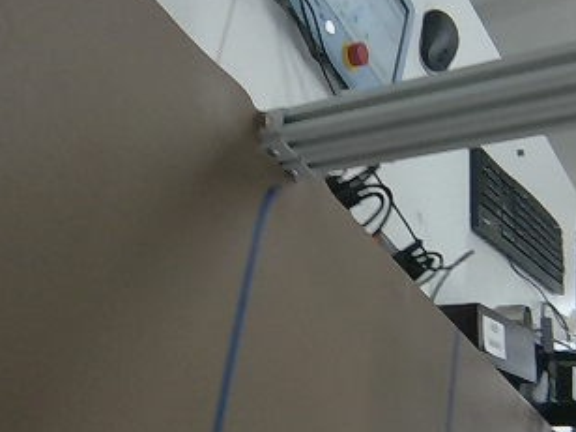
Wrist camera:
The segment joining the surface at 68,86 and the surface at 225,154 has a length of 6.5 inches.
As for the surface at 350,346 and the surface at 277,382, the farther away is the surface at 350,346.
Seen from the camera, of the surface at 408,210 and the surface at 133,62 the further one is the surface at 408,210.
